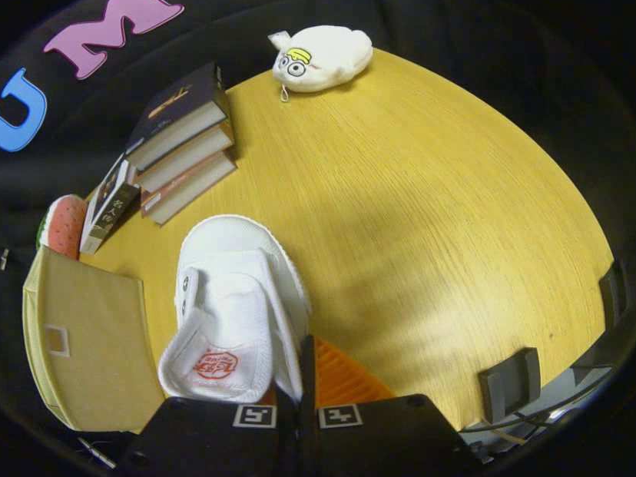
Q: Need depth of the plush toy @ [322, 58] from the camera. Use a full sentence.
A: The range from the camera to the plush toy @ [322, 58] is 29.5 cm.
Q: Estimate the distance that separates the plush toy @ [322, 58] and point [197, 104]. Use a full sentence.
A: The 3D distance between the plush toy @ [322, 58] and point [197, 104] comes to 20.9 cm.
Q: Depth to point [193, 140], please. Tell me briefly.
A: The image puts point [193, 140] at a depth of 28.3 cm.
Q: I need the actual distance from point [372, 265] to point [438, 325], not the on-screen one. Tell me briefly.
A: The 3D distance between point [372, 265] and point [438, 325] comes to 9.2 cm.
Q: Camera-to-point [324, 233] range? Tell me briefly.
A: The distance between the lens and point [324, 233] is 26.4 cm.
